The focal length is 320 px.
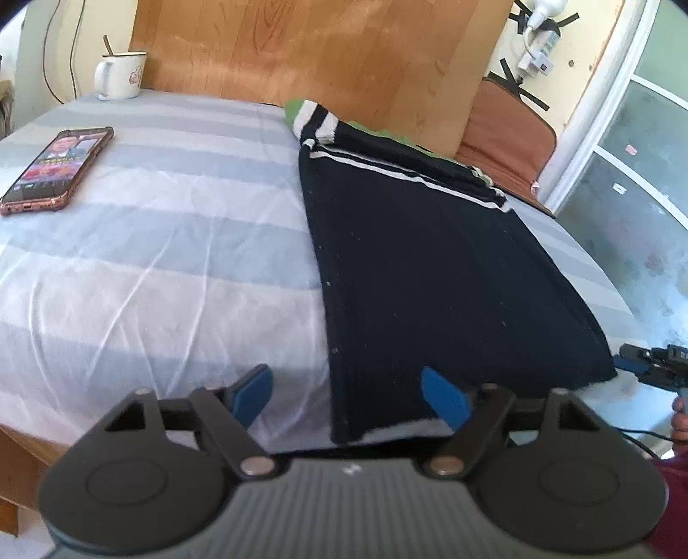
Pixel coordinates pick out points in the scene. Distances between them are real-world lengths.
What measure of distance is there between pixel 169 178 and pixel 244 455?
0.26 m

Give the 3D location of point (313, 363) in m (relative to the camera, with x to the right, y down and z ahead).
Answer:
(-0.021, 0.035, 0.165)

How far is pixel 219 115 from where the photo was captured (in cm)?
39.0

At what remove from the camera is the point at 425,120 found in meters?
0.62

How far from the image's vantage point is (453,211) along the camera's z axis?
36.7 centimetres

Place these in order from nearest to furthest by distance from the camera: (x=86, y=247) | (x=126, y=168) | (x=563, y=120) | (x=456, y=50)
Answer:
1. (x=86, y=247)
2. (x=126, y=168)
3. (x=456, y=50)
4. (x=563, y=120)

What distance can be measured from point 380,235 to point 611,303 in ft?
1.64

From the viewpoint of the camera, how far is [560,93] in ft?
1.93

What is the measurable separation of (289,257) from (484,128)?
667 millimetres

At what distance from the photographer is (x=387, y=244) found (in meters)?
0.27

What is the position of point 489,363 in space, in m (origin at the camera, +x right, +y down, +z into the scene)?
(0.100, 0.050, 0.214)

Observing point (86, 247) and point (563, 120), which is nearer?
point (86, 247)

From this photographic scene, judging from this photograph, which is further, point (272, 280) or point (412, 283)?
point (412, 283)

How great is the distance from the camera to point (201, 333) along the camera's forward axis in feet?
0.49

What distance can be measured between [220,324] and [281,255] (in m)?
0.07

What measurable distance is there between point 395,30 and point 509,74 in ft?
0.99

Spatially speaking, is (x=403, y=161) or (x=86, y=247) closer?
(x=86, y=247)

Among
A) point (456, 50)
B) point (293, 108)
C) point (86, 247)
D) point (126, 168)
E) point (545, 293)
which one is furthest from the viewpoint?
point (456, 50)

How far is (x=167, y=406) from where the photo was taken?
80 millimetres

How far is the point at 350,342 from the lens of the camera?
0.18 m

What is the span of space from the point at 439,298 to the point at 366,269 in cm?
6.1

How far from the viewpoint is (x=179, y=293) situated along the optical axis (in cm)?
15.9

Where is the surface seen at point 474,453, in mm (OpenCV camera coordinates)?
(27, 35, 62)
